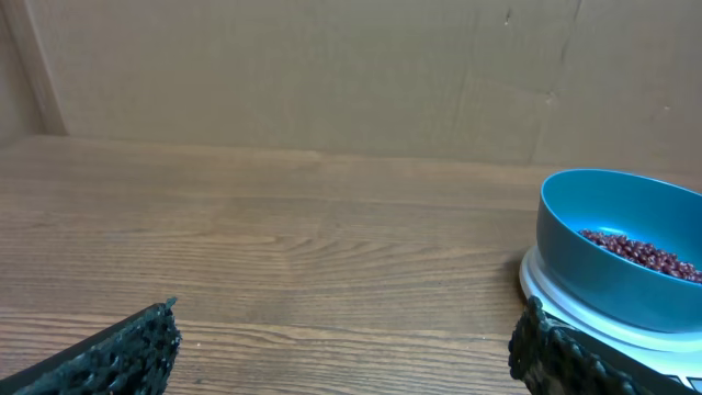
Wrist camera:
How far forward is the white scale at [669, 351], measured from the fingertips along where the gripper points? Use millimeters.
117 mm
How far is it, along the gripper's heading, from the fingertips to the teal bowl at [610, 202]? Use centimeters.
25.1 cm
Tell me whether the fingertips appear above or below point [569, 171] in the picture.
Below
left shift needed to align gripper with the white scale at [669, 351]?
No
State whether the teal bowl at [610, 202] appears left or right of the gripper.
Right
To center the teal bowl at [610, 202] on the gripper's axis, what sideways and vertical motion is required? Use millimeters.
Right by 262 mm, then down by 89 mm
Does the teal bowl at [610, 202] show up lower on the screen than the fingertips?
No
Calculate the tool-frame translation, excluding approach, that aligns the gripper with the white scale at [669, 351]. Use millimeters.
Right by 239 mm, then down by 148 mm
